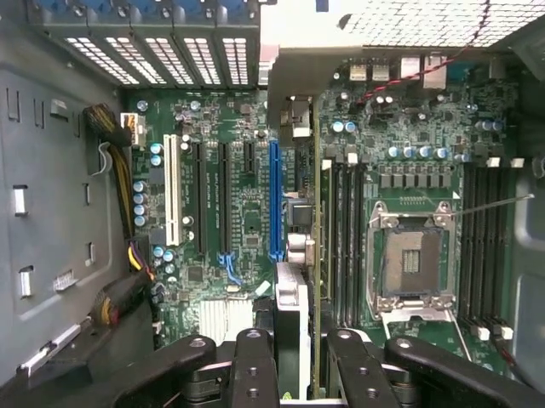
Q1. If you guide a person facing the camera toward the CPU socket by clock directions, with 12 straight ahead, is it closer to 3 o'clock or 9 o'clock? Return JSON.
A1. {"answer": "9 o'clock"}

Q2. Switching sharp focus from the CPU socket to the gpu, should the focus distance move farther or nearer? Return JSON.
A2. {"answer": "nearer"}

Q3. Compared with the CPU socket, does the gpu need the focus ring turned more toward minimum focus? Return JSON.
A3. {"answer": "yes"}

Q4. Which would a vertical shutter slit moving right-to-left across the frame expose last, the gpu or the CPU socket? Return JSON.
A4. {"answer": "the gpu"}

